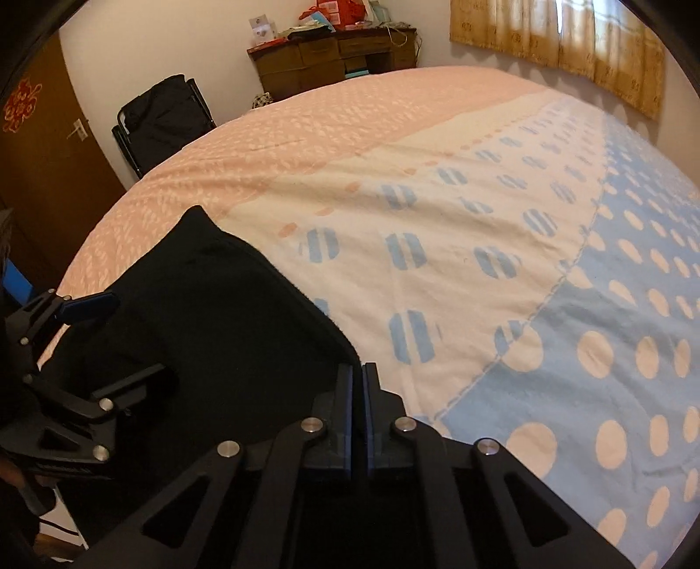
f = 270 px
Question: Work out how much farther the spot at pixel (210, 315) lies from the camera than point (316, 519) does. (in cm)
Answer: 6.1 cm

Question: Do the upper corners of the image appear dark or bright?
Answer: Dark

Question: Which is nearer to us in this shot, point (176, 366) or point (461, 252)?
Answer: point (176, 366)

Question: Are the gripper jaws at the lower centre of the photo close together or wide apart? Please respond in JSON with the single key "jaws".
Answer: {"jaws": "close together"}

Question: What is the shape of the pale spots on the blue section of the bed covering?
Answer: The pale spots are round or oval.

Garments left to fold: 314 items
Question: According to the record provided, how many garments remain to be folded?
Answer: 314 items

